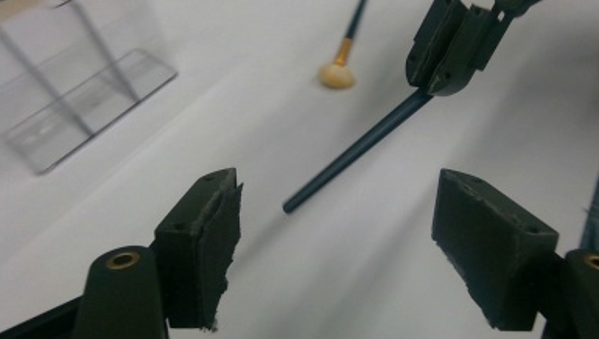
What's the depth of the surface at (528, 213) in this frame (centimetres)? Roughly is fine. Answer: 7cm
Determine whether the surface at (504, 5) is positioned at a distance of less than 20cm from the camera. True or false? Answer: True
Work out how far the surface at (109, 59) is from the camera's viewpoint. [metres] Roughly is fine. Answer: 0.23m
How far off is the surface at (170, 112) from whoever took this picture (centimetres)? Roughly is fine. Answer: 26cm
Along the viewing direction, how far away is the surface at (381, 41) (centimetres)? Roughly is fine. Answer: 30cm
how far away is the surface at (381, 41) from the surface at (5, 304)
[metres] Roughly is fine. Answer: 0.32m
